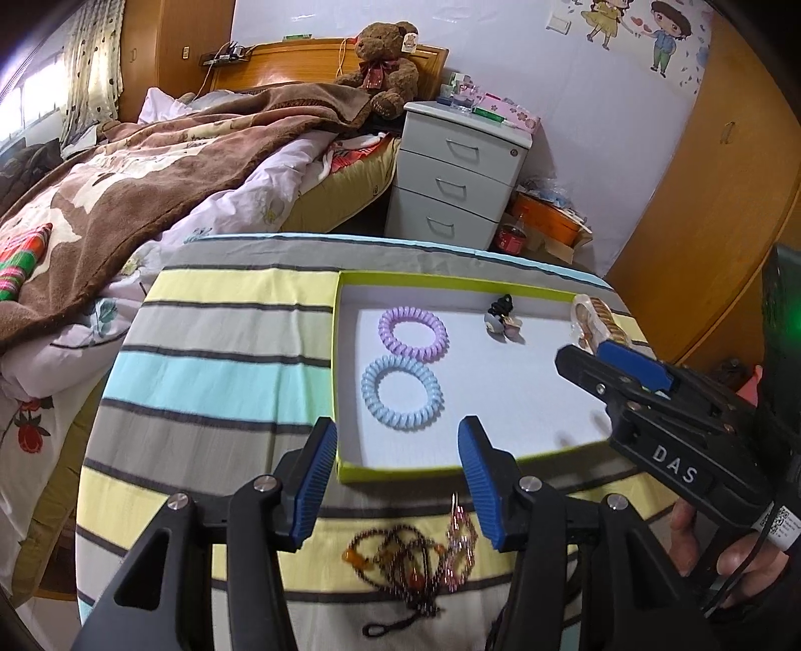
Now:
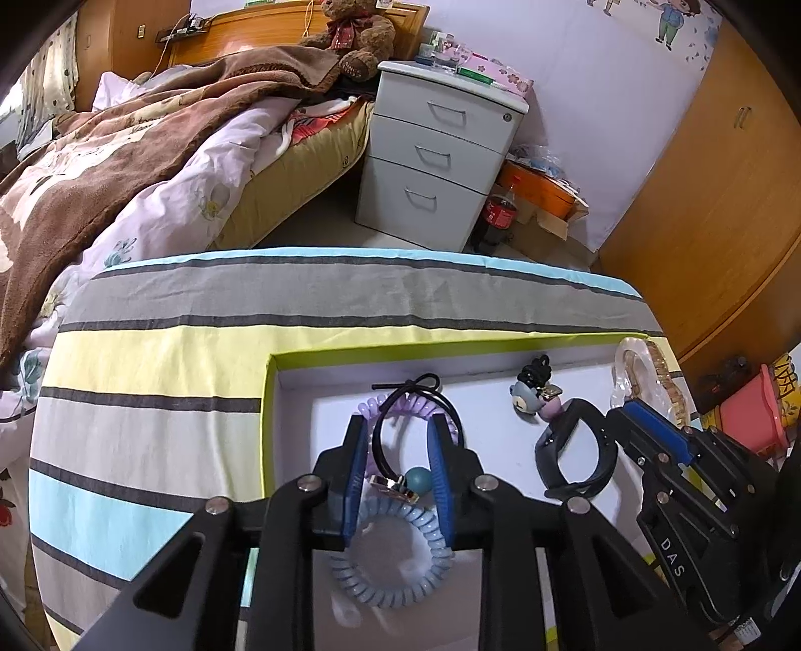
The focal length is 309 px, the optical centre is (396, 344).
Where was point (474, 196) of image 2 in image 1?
[487, 224]
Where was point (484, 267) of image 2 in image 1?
[473, 254]
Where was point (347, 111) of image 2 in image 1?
[377, 145]
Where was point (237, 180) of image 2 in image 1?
[289, 196]
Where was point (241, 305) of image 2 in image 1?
[314, 261]
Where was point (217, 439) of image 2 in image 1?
[296, 325]
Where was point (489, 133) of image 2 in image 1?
[499, 167]
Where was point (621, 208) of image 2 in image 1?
[625, 235]
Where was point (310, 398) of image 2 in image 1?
[357, 308]
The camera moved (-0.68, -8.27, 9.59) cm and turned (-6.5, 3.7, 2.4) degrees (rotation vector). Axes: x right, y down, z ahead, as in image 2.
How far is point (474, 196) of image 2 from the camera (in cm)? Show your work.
Same point in image 1: (487, 224)
Lens distortion: too large to triangulate
Depth by eye ≈ 80.8 cm
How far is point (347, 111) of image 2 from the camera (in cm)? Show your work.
Same point in image 1: (377, 145)
Lens distortion: too large to triangulate
Depth by eye ≈ 66.0 cm
